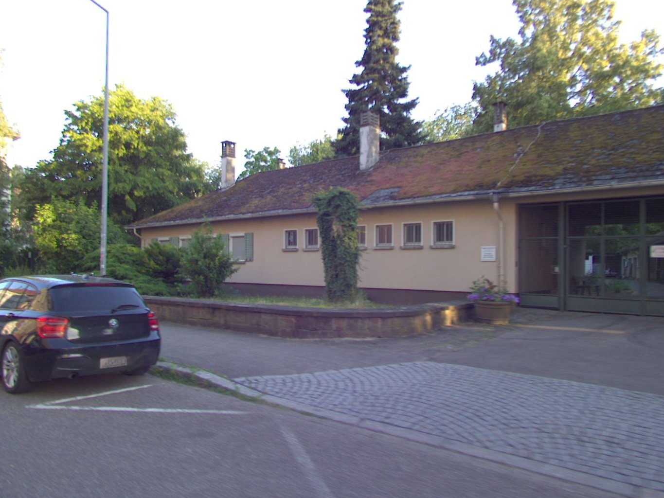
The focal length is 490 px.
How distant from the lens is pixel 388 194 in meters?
16.6

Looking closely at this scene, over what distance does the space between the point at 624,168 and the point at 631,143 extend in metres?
1.79

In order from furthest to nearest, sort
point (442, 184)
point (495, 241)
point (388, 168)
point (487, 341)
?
point (388, 168), point (442, 184), point (495, 241), point (487, 341)

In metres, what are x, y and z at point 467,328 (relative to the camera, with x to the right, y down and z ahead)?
(2.74, 1.57, 10.04)

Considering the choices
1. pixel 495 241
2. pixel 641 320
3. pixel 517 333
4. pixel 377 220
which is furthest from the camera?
pixel 377 220

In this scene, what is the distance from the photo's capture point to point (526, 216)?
14.7 m

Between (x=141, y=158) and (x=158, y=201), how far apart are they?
111 inches

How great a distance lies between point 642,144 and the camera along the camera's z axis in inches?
532

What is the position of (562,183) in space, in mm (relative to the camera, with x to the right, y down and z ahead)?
(5949, -1646, 12978)

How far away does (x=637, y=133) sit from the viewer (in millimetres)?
14454

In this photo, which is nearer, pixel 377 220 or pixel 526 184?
pixel 526 184

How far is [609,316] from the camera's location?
12100mm

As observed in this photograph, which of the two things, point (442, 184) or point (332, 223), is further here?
point (442, 184)

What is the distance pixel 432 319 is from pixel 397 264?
6.48 m

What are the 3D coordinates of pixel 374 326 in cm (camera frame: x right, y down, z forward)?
(76, 136, 882)

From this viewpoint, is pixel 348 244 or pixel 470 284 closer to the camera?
pixel 348 244

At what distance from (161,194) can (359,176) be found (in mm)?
17138

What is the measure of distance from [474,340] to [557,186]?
616 centimetres

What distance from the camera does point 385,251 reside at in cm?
1663

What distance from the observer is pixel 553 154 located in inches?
587

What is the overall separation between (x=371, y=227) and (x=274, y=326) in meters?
8.48

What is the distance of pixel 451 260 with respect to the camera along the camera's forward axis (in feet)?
49.9

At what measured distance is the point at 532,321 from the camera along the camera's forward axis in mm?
11148
